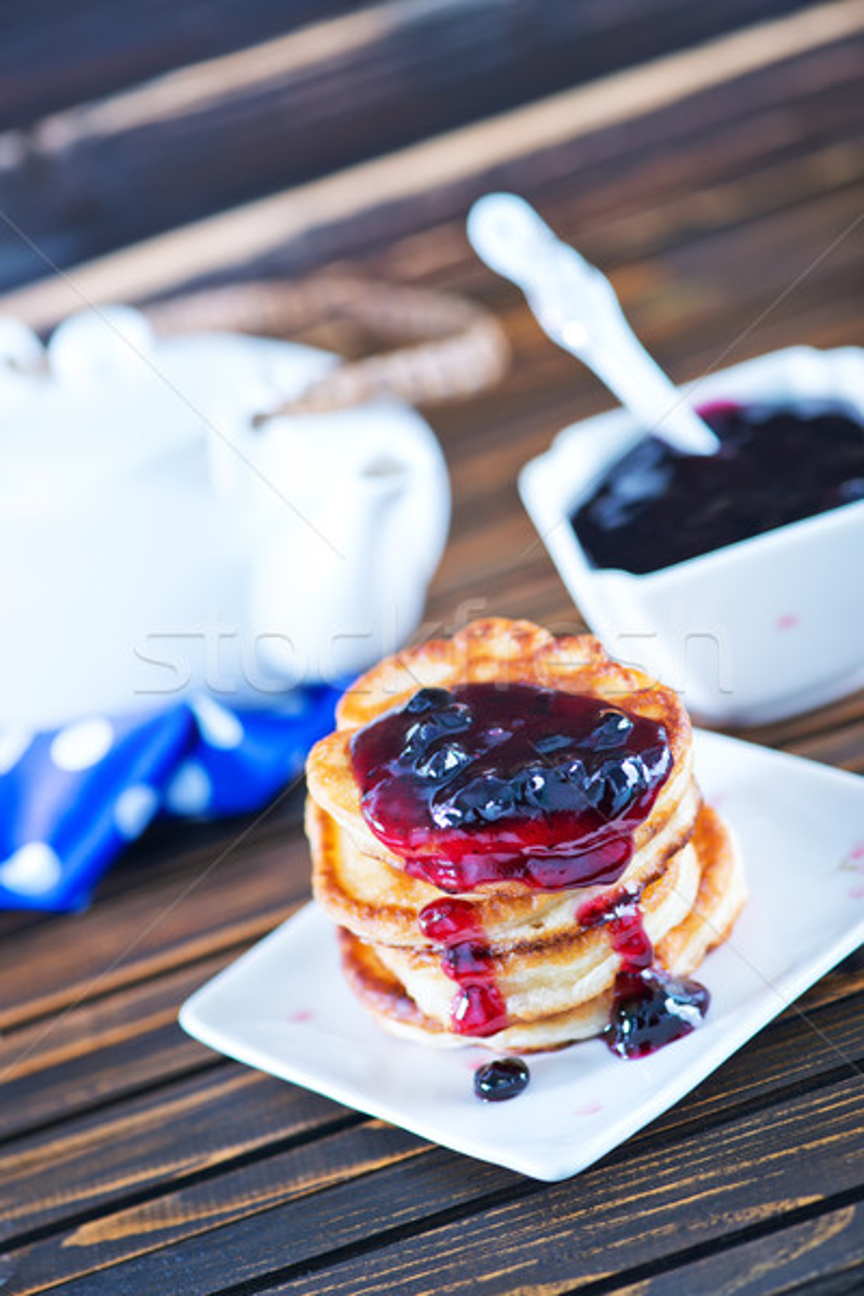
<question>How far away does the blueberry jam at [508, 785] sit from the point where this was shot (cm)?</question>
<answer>About 44.7cm.</answer>
